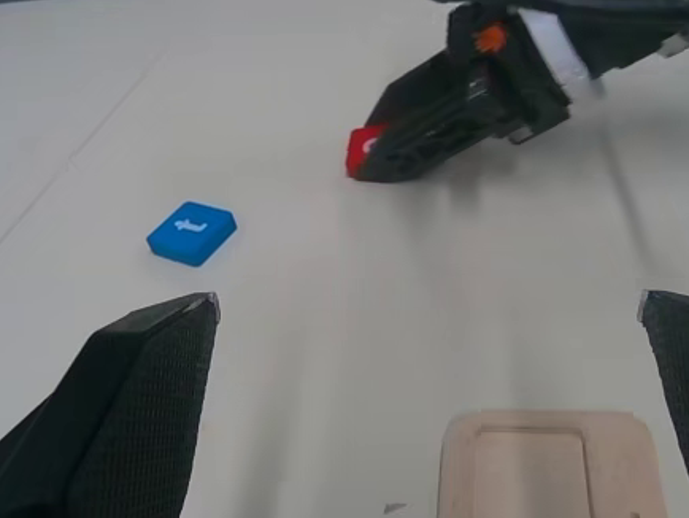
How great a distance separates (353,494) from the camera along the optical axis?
0.204 meters

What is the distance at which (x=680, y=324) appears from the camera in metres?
0.089

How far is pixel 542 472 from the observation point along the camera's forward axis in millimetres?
195

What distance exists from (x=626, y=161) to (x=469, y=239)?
95 mm

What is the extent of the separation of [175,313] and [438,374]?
0.532ft

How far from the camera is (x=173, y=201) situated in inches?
14.15

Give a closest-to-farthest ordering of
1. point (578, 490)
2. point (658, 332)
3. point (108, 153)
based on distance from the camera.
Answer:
point (658, 332) → point (578, 490) → point (108, 153)

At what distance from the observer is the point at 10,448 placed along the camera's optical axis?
0.209 ft

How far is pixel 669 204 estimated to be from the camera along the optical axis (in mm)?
279

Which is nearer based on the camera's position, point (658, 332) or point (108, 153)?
point (658, 332)

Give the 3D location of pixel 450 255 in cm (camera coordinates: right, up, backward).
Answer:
(4.8, 0.2, -28.1)

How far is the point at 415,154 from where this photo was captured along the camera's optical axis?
0.308 meters

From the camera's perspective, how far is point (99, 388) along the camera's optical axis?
2.71 inches

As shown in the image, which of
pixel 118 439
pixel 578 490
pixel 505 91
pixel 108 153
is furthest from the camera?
pixel 108 153

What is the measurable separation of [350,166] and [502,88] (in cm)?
9.4

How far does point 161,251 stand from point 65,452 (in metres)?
0.267

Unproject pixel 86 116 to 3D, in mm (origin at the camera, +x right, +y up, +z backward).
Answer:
(-190, 106, -473)

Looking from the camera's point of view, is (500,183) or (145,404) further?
(500,183)

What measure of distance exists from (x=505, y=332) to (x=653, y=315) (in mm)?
149

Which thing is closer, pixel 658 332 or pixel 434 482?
pixel 658 332

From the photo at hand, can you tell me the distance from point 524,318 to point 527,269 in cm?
2.8

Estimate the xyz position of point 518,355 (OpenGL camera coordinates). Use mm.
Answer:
(66, -37, -235)

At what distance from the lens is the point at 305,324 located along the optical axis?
26.6 cm
